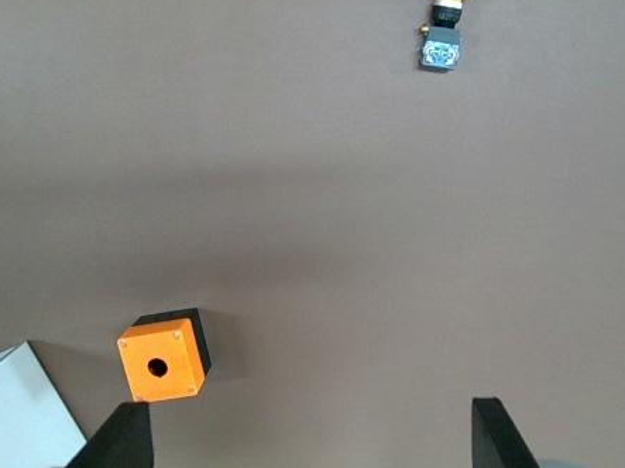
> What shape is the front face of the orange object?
It is roughly square, with a round hole in the middle.
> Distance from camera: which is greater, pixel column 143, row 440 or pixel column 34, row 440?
pixel column 34, row 440
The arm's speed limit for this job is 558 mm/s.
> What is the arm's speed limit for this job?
558 mm/s
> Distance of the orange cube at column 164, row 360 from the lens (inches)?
23.5
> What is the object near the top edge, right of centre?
A small dark device or connector with a pale bluish face
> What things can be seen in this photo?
An orange and black box, a small dark device, part of a white object, dark gripper fingers and a plain grey-brown surface
